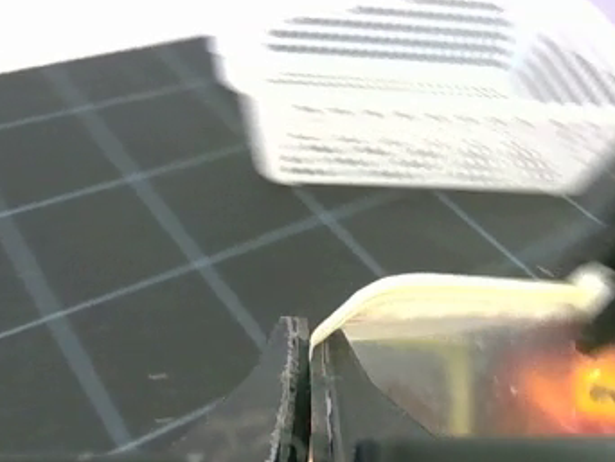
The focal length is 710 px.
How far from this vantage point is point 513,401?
0.658 feet

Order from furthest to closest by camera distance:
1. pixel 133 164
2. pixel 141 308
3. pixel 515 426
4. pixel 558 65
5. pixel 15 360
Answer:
pixel 558 65 > pixel 133 164 > pixel 141 308 > pixel 15 360 > pixel 515 426

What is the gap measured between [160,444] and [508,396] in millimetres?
240

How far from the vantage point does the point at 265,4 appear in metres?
0.676

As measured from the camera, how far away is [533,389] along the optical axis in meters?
0.201

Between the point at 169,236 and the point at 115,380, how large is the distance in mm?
130

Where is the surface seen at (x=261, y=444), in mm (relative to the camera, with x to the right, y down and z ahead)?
(-5, 25, 83)

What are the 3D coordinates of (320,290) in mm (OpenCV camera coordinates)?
(10, 41, 488)

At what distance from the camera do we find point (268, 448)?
0.272ft

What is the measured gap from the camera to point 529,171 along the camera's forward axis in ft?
1.883

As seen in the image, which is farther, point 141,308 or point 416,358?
point 141,308

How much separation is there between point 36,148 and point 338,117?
24.7 centimetres

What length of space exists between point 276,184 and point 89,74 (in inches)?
8.94

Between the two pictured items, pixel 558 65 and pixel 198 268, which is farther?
pixel 558 65

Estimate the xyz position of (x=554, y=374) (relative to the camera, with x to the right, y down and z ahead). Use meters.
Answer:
(0.072, 0.042, 0.202)

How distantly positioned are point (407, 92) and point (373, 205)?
0.615ft

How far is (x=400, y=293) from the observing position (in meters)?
0.154

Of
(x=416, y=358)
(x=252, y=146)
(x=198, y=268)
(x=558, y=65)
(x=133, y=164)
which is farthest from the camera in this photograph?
(x=558, y=65)

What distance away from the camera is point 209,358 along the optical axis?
1.418 ft

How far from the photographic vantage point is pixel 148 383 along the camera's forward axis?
1.354ft

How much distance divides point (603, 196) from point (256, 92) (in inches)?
13.10

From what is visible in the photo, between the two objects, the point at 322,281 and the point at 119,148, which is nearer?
the point at 322,281

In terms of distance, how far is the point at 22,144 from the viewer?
57.0 cm
